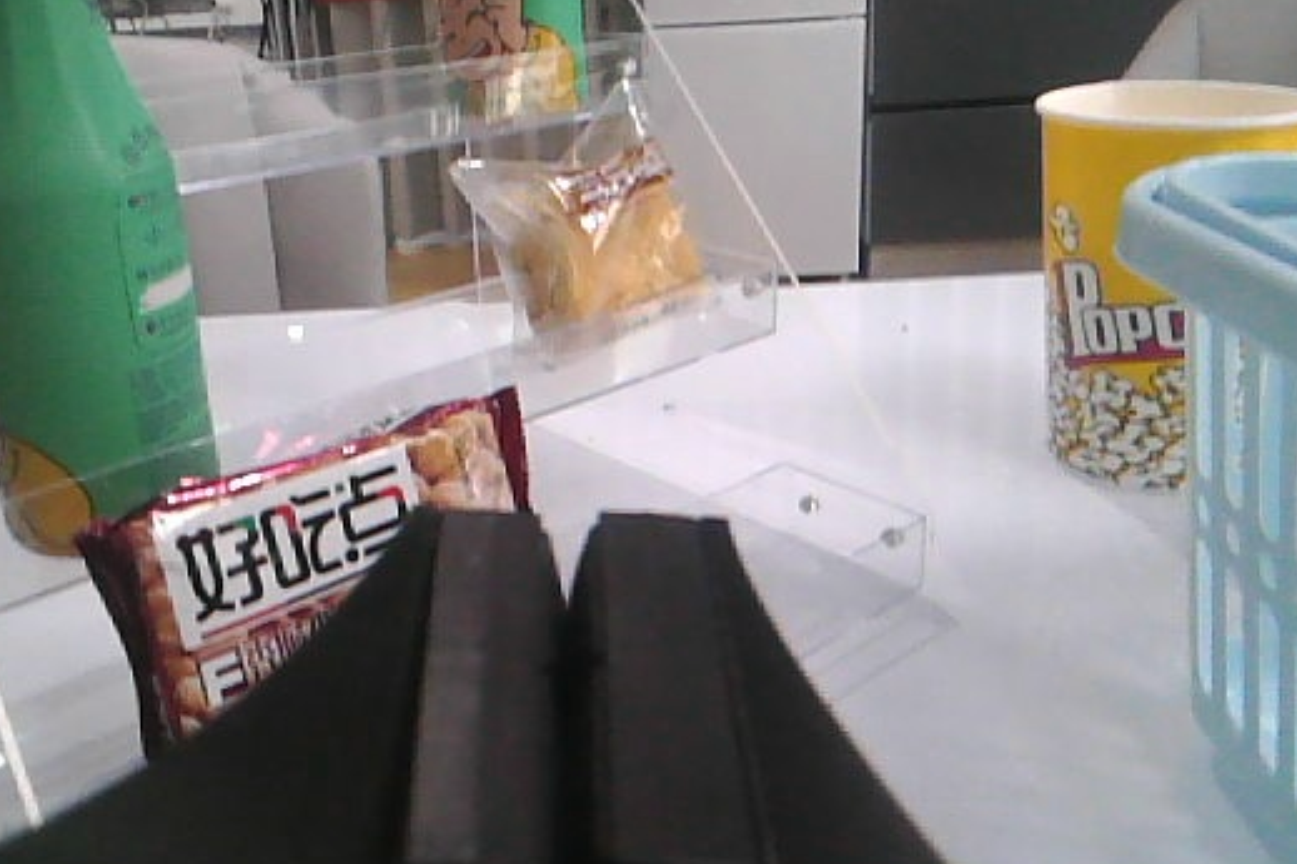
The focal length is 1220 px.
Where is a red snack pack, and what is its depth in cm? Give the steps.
Pixel: (221, 574)
Endpoints: (122, 640), (525, 456)
Apparent size = √((525 − 122)² + (640 − 456)²) = 443 px
True size ≈ 13.6 cm
Distance = focal length × true size ÷ apparent size = 1220 × 13.6 ÷ 443 = 37.5 cm
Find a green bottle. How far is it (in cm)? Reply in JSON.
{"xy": [58, 194], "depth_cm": 34.3}
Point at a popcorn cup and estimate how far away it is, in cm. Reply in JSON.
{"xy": [1115, 331], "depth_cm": 56.8}
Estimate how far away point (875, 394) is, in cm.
72.4
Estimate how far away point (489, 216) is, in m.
0.51
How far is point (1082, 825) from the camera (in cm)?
38.2
